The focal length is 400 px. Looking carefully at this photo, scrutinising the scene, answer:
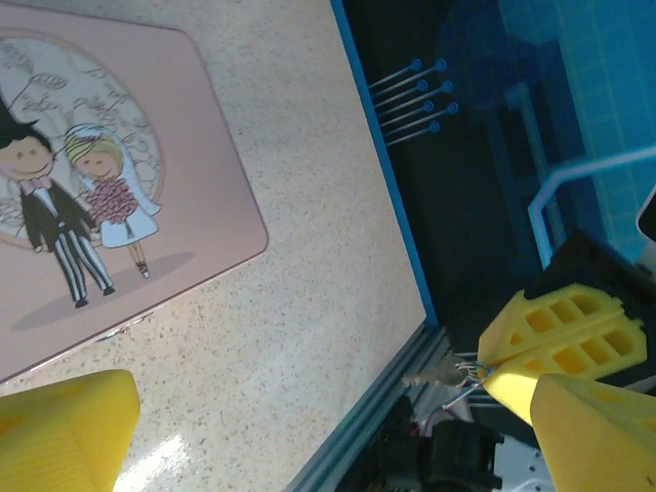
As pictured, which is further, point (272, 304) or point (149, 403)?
point (272, 304)

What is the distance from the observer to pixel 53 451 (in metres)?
0.067

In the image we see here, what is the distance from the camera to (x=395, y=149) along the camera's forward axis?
742 millimetres

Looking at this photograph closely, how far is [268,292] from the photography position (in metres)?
0.425

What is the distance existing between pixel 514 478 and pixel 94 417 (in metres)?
0.461

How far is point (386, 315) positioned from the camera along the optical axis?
0.613 metres

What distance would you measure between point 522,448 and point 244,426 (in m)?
0.300

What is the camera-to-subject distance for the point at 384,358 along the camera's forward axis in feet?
1.921

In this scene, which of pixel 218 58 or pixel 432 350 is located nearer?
pixel 218 58

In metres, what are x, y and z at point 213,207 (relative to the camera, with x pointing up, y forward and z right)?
(0.027, 0.281, -0.080)

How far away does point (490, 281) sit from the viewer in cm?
70.9

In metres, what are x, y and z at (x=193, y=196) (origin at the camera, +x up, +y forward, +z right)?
(0.033, 0.268, -0.091)

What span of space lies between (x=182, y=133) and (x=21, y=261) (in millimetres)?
128

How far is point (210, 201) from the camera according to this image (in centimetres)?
27.9

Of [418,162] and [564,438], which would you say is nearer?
[564,438]

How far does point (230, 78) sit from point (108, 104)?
23.3 cm

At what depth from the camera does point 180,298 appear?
0.342 meters
